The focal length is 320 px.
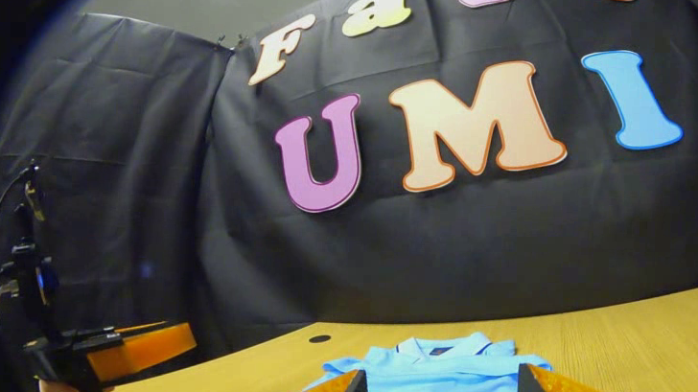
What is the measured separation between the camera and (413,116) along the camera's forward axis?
2.281ft

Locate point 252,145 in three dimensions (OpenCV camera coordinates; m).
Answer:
(-0.328, -0.194, 0.973)

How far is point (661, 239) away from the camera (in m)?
0.359

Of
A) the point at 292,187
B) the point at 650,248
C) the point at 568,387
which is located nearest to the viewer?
the point at 568,387

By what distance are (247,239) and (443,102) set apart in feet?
2.322

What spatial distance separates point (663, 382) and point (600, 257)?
36.3 centimetres

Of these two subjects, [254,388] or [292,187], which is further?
[292,187]

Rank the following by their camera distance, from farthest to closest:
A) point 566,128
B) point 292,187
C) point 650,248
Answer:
point 292,187
point 566,128
point 650,248

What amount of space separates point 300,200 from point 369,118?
300 mm

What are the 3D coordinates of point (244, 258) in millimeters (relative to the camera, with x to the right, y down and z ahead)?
(-340, 205, 916)

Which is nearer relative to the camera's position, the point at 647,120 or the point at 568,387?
the point at 568,387

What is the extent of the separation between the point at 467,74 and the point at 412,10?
352mm

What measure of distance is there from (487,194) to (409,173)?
0.590 feet

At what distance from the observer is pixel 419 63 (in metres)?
0.718

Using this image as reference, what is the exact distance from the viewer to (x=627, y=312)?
0.333m

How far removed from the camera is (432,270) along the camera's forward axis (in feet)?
2.045

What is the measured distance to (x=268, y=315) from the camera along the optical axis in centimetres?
83.8

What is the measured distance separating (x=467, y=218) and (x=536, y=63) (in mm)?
468

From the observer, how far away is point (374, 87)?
764 millimetres

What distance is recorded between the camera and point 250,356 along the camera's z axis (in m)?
0.558

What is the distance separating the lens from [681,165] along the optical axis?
344 millimetres

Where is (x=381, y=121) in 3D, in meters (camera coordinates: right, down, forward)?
(0.070, -0.209, 0.735)
